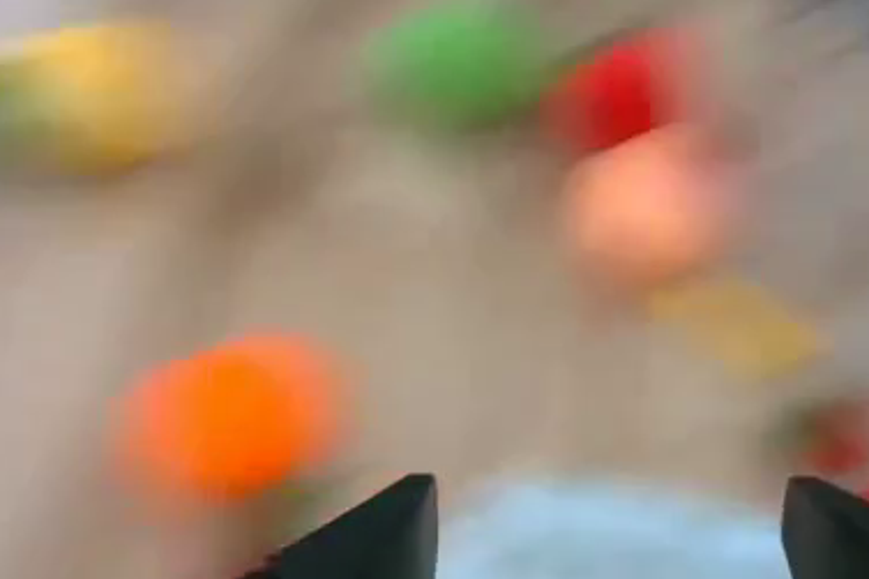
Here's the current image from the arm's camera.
> will need to grip the red ball at (618, 91), how wide is it
(in m)
0.059 m
> i need the depth for the red ball at (618, 91)
(in m)
0.337 m
